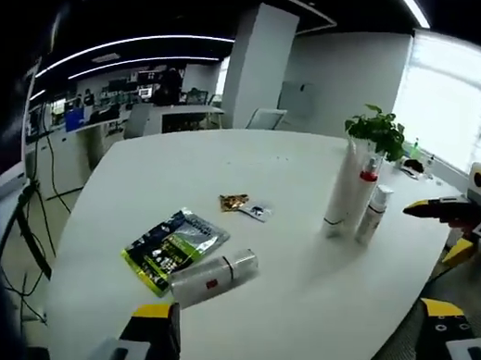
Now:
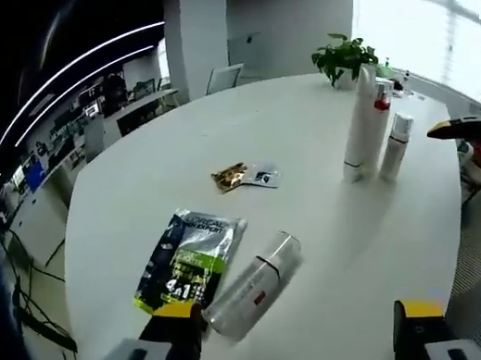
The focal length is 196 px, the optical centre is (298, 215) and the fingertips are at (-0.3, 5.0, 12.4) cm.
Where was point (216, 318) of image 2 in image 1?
[175, 284]
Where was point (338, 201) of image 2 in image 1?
[309, 246]
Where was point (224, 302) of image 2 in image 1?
[186, 276]
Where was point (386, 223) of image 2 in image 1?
[341, 274]
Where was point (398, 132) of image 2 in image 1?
[375, 202]
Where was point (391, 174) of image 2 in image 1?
[364, 238]
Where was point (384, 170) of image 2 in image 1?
[358, 233]
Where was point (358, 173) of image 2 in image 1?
[333, 230]
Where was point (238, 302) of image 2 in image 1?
[195, 279]
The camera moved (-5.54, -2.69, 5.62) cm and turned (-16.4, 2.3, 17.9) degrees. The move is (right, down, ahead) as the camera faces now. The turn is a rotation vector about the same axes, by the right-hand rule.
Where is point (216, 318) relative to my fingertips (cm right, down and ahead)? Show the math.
In image 1: (175, 284)
Lens distortion: too large to triangulate
Depth by eye: about 14.4 cm
Right of the camera: about -7.2 cm
Down from the camera: about 9.1 cm
Offset = (right, down, depth) - fingertips = (-7.2, 9.1, 14.4) - (-0.3, 5.0, 12.4) = (-6.9, 4.1, 2.0) cm
Is that point where the fingertips would close? no
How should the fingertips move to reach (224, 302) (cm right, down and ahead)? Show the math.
In image 1: (186, 276)
Lens distortion: too large to triangulate
Depth by eye: about 15.5 cm
Right of the camera: about -6.6 cm
Down from the camera: about 7.8 cm
Offset = (right, down, depth) - fingertips = (-6.6, 7.8, 15.5) - (-0.3, 5.0, 12.4) = (-6.3, 2.8, 3.1) cm
Is that point where the fingertips would close? no
